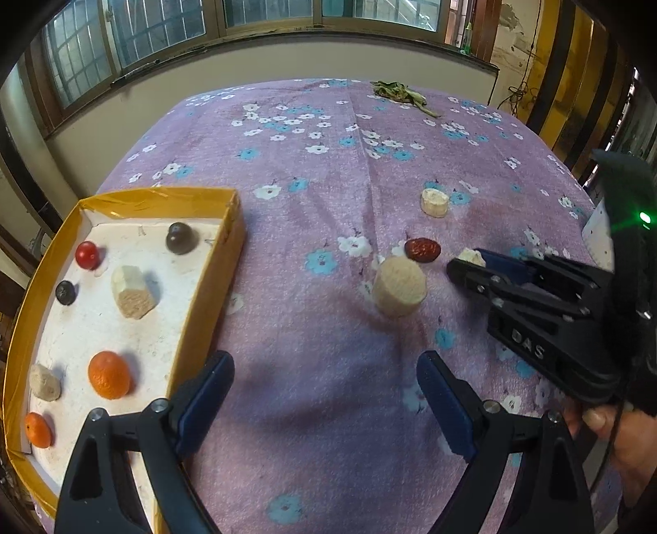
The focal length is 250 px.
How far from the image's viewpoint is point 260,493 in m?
0.107

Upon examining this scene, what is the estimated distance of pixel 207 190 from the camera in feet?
0.577

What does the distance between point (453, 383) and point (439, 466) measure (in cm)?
8.4

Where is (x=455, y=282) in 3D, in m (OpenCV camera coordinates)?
(0.102, 0.000, 0.178)

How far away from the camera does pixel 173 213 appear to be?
0.198 m

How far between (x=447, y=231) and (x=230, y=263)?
183 millimetres

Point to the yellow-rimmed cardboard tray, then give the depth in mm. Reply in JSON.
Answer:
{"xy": [205, 288], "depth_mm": 139}

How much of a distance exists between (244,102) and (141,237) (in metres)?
0.317

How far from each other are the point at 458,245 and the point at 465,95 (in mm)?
1295

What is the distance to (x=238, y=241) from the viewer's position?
184 millimetres

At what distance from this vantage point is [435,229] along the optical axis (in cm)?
20.5

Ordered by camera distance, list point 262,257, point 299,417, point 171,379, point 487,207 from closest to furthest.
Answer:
1. point 171,379
2. point 299,417
3. point 262,257
4. point 487,207

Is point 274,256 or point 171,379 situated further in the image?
point 274,256

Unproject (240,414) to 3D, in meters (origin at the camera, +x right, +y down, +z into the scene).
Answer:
(-0.051, 0.080, 0.133)

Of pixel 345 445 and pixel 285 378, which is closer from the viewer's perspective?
pixel 345 445

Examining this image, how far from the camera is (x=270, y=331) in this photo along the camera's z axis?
0.161 m

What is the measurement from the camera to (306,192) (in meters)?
0.223

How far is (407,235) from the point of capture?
0.655 feet
